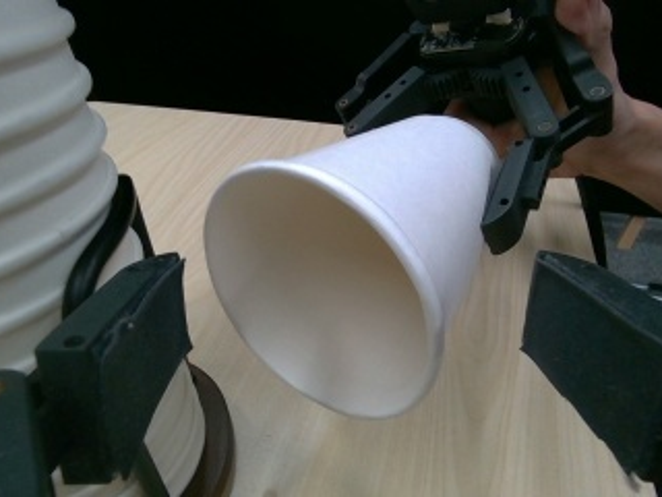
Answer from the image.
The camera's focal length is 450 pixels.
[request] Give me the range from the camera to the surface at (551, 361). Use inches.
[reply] 3.3 in
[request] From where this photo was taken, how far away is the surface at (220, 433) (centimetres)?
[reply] 19.6 cm
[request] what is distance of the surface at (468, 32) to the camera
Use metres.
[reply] 0.209 m
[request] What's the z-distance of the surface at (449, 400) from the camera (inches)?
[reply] 9.0 in
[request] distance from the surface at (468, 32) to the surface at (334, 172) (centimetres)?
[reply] 14.0 cm
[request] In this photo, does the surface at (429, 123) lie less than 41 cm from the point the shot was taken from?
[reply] yes
